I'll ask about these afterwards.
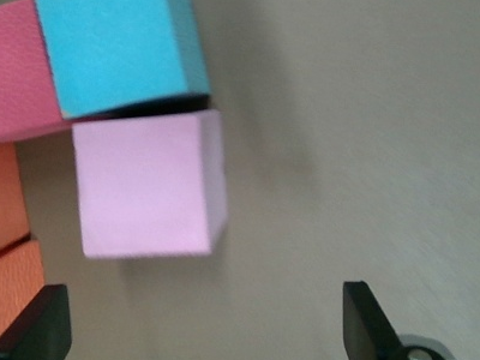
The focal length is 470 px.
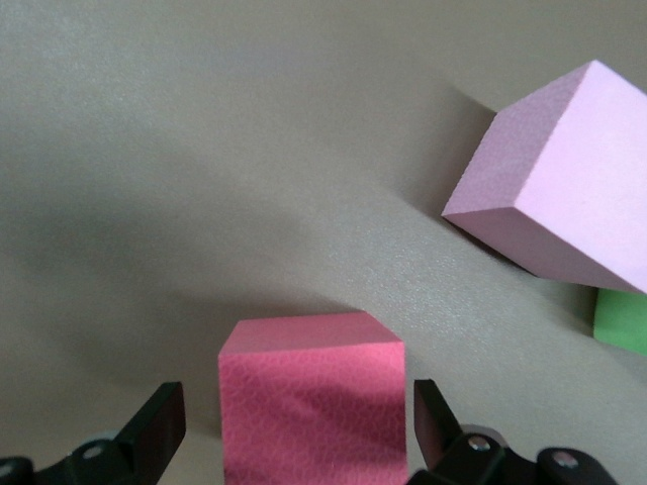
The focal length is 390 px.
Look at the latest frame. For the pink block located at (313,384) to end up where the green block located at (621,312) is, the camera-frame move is 14.4 centimeters right, 1.2 centimeters up and 5.9 centimeters forward.
